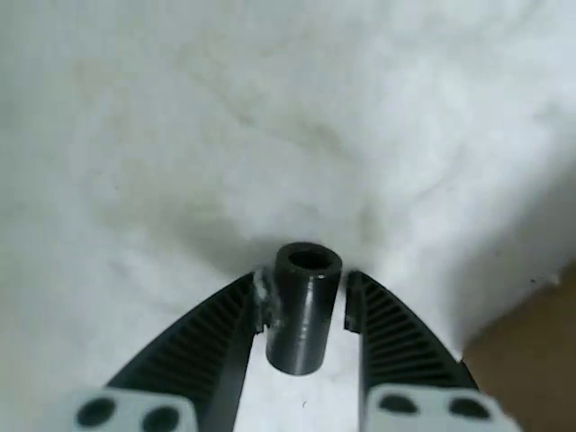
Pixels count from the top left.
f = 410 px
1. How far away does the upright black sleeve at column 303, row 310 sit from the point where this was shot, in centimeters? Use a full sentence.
Relative to the camera, the upright black sleeve at column 303, row 310 sits at a depth of 12 centimeters.
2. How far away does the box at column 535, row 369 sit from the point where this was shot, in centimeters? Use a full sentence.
Relative to the camera, the box at column 535, row 369 sits at a depth of 11 centimeters.
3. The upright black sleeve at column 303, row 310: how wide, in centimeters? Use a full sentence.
The upright black sleeve at column 303, row 310 is roughly 2 centimeters across.
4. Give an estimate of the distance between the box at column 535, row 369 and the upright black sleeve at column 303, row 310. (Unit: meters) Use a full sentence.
distance from the box at column 535, row 369 to the upright black sleeve at column 303, row 310 is roughly 0.07 meters
